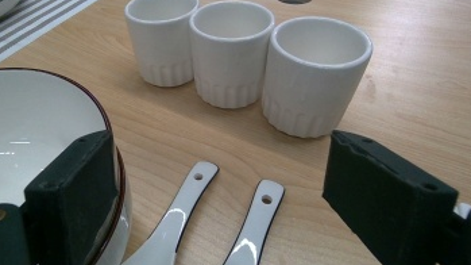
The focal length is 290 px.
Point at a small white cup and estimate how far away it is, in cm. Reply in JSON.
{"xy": [320, 50], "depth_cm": 22.1}
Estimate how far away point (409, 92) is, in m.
0.251
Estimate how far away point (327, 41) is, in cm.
21.5
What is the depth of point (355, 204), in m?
0.082
